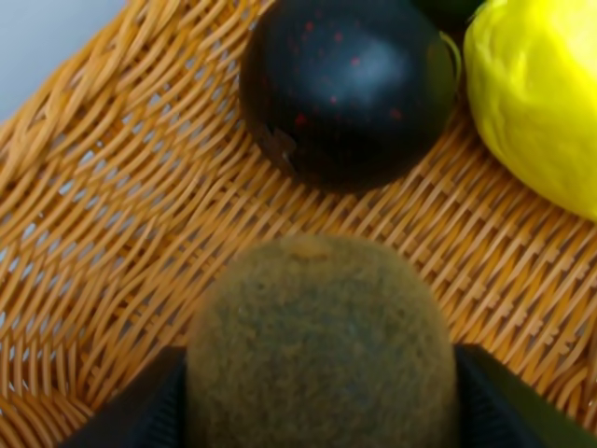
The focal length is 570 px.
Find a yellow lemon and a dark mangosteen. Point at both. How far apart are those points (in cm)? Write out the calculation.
Yellow lemon: at (540, 104), depth ≈ 15.0 cm
Dark mangosteen: at (346, 88), depth ≈ 14.2 cm
Offset across the image ≈ 5.1 cm
Depth offset = 15.0 - 14.2 = 0.8 cm
Straight-line distance = √(offset across the image² + depth offset²) = √(5.1² + 0.8²) = 5.2 cm
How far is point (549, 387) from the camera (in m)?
0.17
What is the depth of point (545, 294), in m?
0.18
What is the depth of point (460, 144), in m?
0.19
